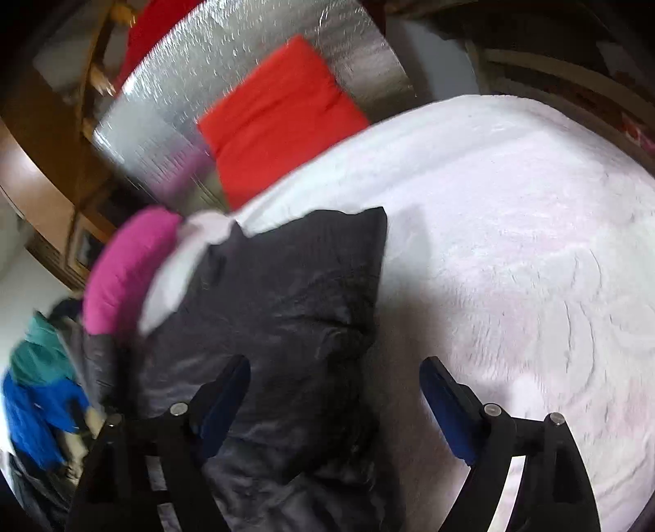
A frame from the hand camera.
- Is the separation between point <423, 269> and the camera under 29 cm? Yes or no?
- Yes.
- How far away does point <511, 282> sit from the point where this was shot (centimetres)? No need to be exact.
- 14 cm.
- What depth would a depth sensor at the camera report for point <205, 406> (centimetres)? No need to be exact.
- About 7 cm from the camera.
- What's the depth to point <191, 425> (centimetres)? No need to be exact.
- The camera is 6 cm from point <191, 425>.
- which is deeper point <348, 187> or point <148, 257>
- My answer is point <148, 257>.
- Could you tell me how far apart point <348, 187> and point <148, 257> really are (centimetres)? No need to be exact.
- Looks like 41 cm.
